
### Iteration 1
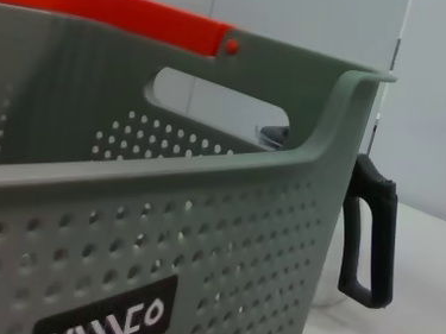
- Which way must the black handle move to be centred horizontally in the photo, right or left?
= left

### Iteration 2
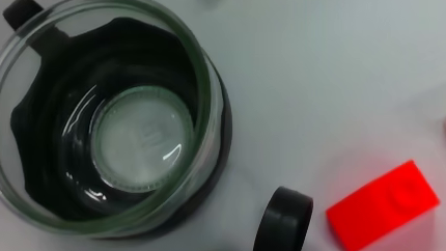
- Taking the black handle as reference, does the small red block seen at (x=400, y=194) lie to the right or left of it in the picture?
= right
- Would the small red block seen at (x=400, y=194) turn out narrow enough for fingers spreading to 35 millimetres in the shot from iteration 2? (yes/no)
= Yes.
